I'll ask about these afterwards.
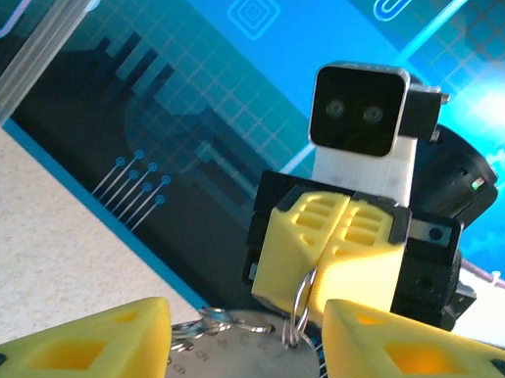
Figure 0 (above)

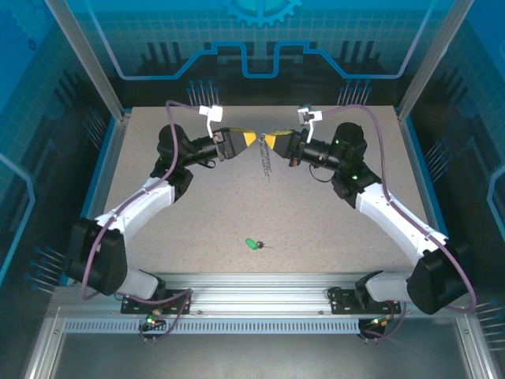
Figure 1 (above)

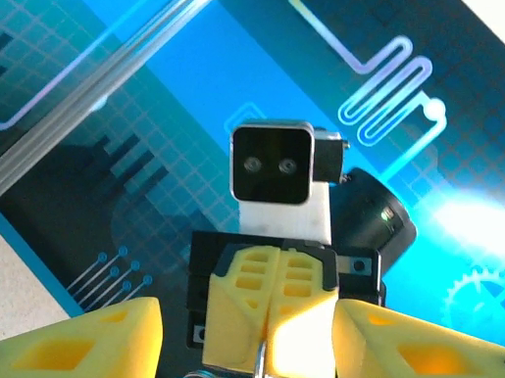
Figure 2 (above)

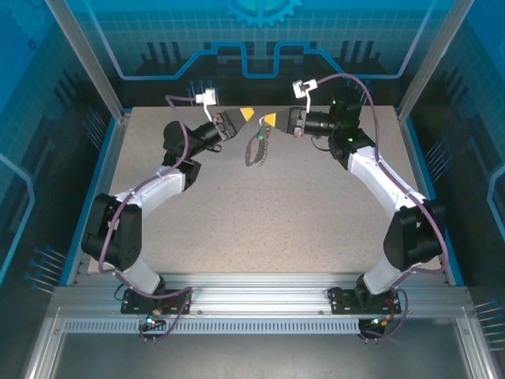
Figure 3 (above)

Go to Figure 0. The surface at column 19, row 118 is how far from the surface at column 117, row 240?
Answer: They're about 0.332 metres apart.
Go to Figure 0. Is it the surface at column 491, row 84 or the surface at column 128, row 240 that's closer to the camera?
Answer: Pretty sure it's the surface at column 491, row 84.
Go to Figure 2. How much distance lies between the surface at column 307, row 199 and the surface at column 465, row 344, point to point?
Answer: Roughly 0.134 metres.
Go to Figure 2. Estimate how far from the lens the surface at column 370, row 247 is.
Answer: Roughly 0.272 metres from the viewpoint.
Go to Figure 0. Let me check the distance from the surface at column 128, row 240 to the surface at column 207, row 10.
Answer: Best guess: 0.466 metres.
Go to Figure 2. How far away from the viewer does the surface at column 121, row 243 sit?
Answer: Looks like 0.741 metres.
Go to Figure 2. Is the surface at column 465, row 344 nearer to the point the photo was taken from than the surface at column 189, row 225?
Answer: Yes.
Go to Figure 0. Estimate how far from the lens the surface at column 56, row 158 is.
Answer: Close to 0.768 metres.
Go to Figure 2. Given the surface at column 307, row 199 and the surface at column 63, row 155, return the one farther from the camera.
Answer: The surface at column 63, row 155 sits farther back.
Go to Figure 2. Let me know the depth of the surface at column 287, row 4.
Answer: The surface at column 287, row 4 sits about 0.730 metres away.
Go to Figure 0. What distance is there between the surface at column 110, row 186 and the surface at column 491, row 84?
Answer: Roughly 0.730 metres.
